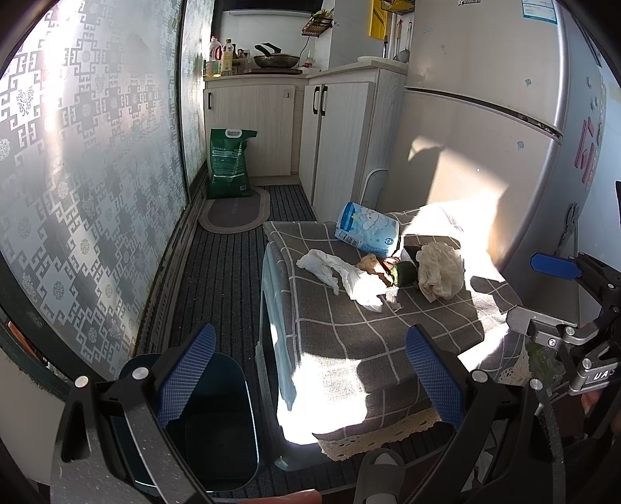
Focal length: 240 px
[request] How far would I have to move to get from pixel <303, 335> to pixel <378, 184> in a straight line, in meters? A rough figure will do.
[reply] 0.57
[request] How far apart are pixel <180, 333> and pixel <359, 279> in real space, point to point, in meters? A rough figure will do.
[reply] 0.65
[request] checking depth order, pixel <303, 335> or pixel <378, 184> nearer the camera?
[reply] pixel <303, 335>
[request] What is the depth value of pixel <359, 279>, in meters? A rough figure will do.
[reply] 0.21
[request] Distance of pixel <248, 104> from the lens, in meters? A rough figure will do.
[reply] 1.13
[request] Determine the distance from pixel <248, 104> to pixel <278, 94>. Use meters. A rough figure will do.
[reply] 0.18
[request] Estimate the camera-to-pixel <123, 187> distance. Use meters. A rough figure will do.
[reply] 0.43
